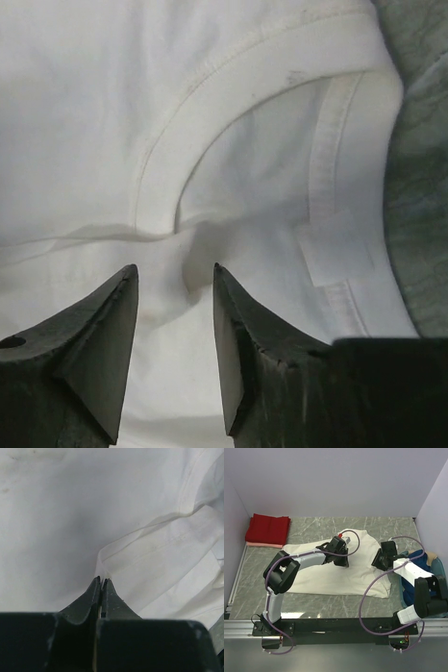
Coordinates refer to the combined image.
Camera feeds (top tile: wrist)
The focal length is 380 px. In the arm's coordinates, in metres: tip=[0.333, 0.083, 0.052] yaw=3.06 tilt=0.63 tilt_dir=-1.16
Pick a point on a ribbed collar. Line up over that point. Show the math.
Ribbed collar: pixel (257, 78)
Where the gripper would land: (205, 239)
Error right in the image ≈ 0.022 m
Error up in the image ≈ 0.074 m
Image right, in the arm's axes = (cos(yaw), sin(yaw)) = (cos(3.06), sin(3.06)) = (-0.997, 0.082)
Image up, in the arm's axes = (-sin(yaw), cos(yaw)) = (-0.082, -0.997)
Move = error right * image right + error up * image up = 0.022 * (-0.997, 0.082) + 0.074 * (-0.082, -0.997) = (-0.028, -0.072) m
Goal = tip + move = (0.333, 0.083) + (-0.028, -0.072) = (0.305, 0.011) m
Length of the move = sqrt((-0.028)^2 + (-0.072)^2) = 0.077 m
Already lined up (within 0.02 m)? 0.077 >= 0.02, so no
